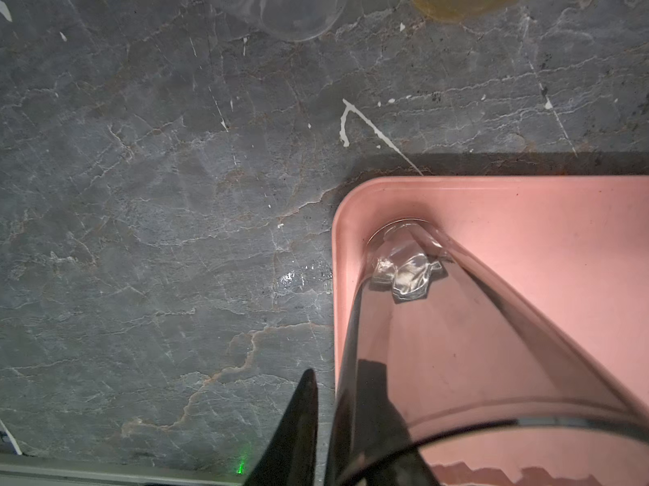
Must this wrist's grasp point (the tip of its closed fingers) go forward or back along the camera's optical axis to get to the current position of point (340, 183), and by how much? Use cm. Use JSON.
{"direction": "forward", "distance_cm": 8.0}

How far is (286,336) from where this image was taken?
0.743ft

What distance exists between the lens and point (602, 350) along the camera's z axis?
0.195 meters

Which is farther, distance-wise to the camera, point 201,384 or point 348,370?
point 201,384

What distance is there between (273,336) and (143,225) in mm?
123

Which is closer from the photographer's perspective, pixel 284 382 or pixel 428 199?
pixel 428 199

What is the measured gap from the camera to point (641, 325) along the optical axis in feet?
0.604

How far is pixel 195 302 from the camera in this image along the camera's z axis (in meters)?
0.224

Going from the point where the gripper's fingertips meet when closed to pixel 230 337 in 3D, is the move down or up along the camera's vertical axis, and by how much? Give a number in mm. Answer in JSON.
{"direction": "down", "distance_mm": 26}

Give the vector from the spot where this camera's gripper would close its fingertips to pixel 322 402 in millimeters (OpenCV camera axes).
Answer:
(-6, 85, 152)

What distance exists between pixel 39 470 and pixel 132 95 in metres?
0.403

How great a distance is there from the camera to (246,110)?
0.548ft

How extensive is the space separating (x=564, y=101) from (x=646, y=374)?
0.689ft

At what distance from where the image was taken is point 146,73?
166mm

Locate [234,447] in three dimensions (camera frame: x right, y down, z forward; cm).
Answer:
(-8.7, 18.8, 28.4)

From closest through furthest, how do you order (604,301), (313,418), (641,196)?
(313,418), (641,196), (604,301)

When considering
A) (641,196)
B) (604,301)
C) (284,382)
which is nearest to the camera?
(641,196)

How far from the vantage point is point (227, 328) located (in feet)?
0.754

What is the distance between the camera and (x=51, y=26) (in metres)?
0.164

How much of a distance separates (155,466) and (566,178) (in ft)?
1.426

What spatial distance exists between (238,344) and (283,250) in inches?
3.64

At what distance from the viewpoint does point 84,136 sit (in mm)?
185

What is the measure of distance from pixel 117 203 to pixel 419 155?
209 mm

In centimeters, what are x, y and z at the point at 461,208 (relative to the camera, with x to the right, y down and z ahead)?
(8.8, -2.1, 16.8)

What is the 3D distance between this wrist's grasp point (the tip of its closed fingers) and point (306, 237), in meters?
0.110

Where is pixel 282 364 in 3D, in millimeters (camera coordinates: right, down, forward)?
(-34, 95, 237)

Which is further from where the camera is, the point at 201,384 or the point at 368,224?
the point at 201,384
